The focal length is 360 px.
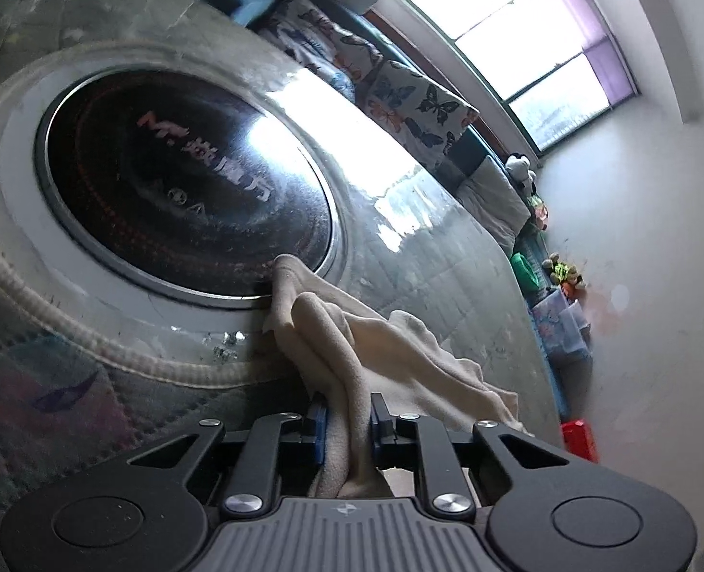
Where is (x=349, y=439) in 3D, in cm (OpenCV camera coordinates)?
(-0.1, 5.9, 12.8)

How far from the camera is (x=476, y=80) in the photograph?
7.665 feet

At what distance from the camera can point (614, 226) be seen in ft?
6.748

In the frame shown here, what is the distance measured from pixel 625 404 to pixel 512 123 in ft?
7.606

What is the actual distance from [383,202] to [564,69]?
312.2cm

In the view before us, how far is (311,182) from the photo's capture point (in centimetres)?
29.5

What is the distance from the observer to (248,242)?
20.8 cm

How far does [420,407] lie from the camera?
0.192m

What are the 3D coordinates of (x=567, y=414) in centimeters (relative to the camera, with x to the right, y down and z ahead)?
(124.2, 71.1, 167.6)

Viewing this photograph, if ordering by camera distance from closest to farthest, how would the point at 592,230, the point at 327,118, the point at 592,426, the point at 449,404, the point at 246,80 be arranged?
the point at 449,404
the point at 246,80
the point at 327,118
the point at 592,426
the point at 592,230

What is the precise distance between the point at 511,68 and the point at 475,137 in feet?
3.487

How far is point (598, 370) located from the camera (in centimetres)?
176.5

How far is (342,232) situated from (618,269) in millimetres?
2446

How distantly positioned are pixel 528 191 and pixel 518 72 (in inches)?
43.11

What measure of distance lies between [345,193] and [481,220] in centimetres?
202.2

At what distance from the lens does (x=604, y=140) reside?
2356mm

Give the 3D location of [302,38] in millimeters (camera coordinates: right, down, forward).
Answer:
(-226, -1170, 1370)

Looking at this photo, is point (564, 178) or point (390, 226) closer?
point (390, 226)

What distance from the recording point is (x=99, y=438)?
0.095 metres

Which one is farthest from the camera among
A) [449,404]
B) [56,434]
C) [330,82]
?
[330,82]

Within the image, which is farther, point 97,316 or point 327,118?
point 327,118

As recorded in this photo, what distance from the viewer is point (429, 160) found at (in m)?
1.951

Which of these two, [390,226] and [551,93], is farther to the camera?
[551,93]
